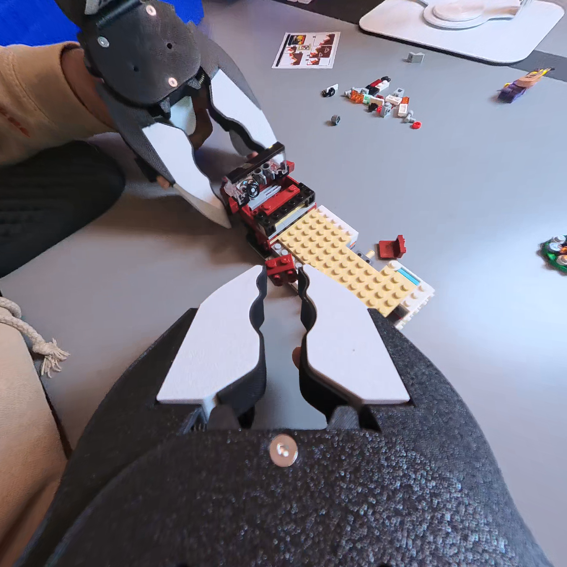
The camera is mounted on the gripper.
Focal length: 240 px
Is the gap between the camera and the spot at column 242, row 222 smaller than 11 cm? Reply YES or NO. NO
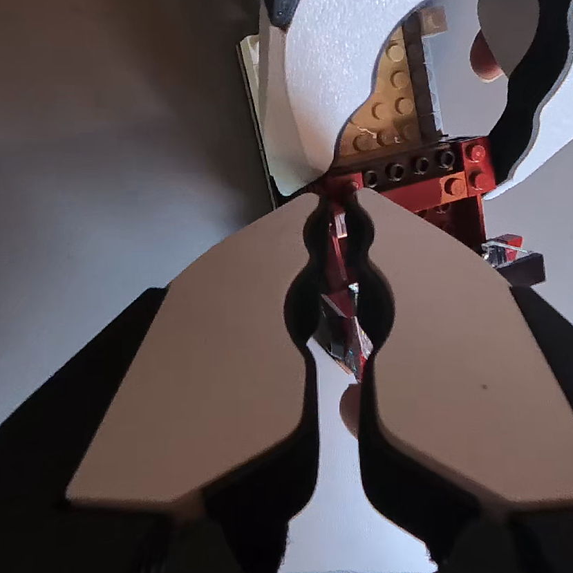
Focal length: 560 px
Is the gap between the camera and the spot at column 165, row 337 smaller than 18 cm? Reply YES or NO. YES
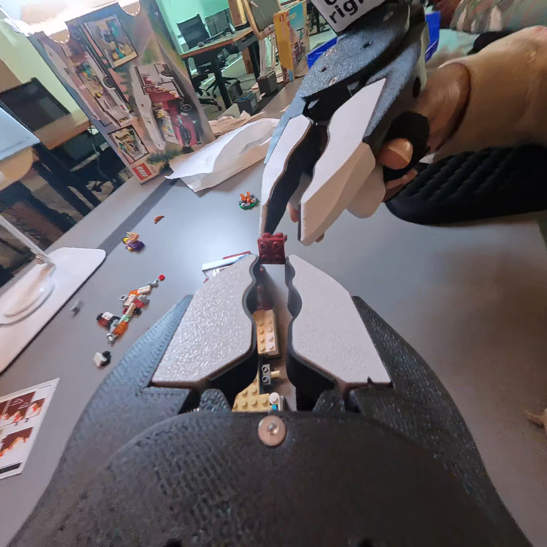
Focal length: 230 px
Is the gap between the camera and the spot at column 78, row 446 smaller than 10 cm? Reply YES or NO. YES
